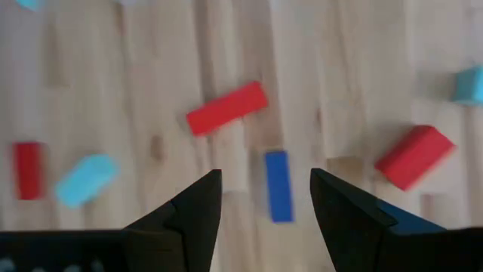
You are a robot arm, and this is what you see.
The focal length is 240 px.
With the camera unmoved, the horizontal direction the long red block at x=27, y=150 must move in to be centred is right.
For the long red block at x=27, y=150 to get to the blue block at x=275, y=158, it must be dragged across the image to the right.
